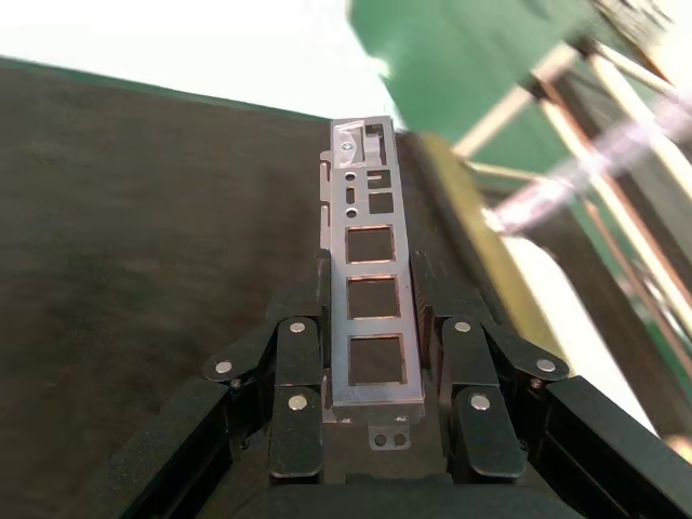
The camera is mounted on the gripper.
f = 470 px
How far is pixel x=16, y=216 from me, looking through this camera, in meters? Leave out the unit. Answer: 0.190
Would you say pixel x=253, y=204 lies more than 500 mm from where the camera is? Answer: No.
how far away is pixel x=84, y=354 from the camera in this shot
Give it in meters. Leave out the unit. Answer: 0.177
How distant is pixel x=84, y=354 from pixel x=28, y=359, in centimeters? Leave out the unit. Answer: 1.8
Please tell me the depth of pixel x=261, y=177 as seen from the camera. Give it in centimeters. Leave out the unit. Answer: 27.9
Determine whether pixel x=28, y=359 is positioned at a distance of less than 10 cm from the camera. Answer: No.
